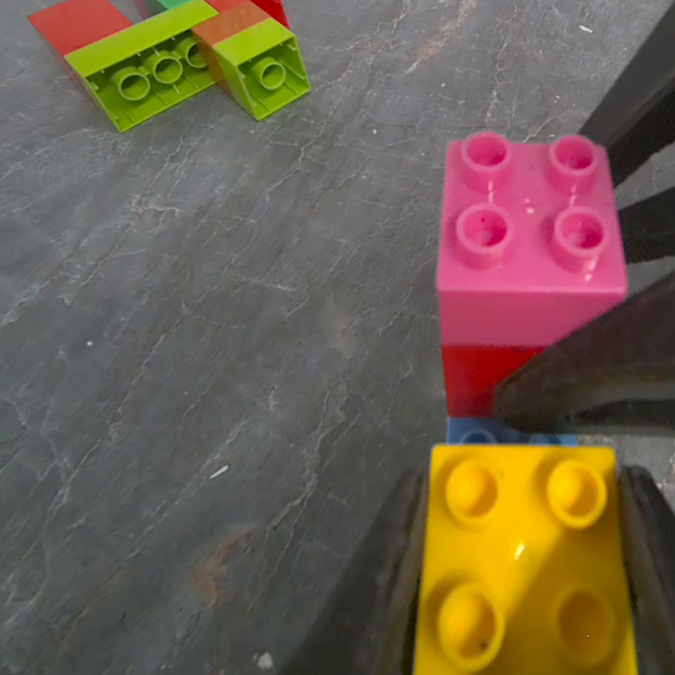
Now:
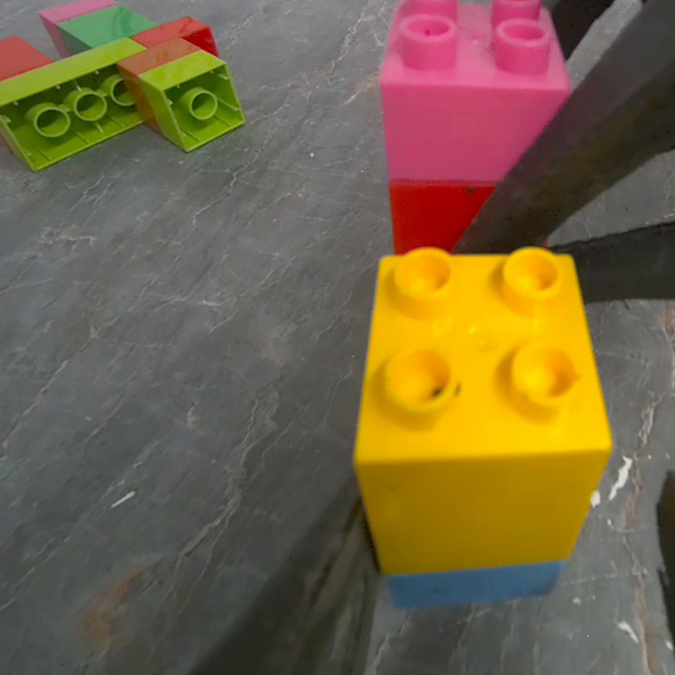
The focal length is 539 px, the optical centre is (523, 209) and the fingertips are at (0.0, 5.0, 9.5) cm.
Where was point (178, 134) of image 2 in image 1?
[249, 102]
